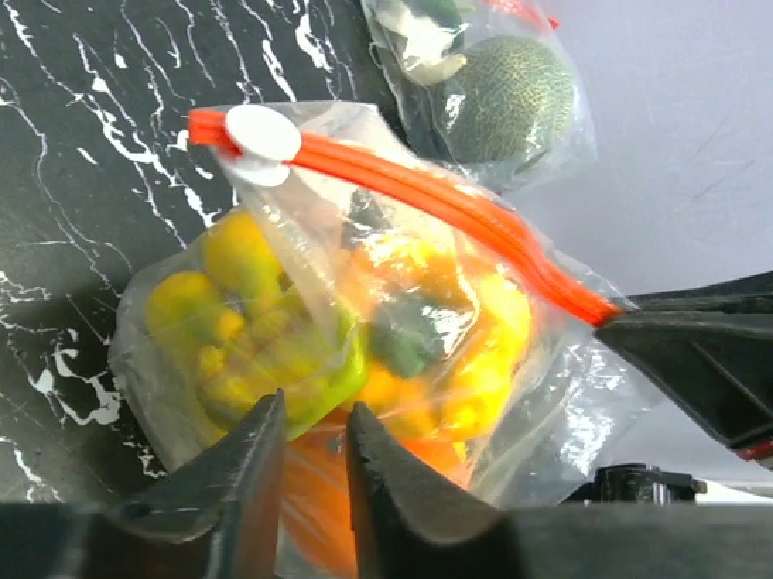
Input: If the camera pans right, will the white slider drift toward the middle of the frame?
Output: no
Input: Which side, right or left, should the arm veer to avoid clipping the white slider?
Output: right
